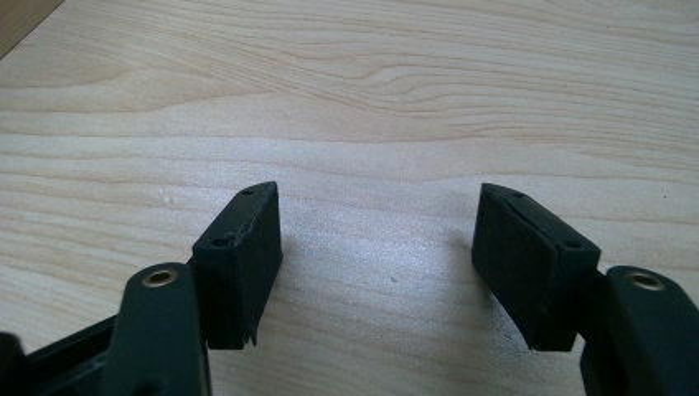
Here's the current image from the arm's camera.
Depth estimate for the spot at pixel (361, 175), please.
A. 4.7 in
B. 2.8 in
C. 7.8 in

A.

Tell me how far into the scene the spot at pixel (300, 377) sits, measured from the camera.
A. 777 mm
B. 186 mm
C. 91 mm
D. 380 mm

C.

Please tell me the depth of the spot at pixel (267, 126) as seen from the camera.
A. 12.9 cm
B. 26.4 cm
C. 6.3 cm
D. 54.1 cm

A.

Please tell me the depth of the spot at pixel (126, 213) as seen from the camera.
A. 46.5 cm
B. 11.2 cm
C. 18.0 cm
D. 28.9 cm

B.

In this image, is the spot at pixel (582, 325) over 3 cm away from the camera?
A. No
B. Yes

B.

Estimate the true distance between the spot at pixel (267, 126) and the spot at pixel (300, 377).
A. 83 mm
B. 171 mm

A.

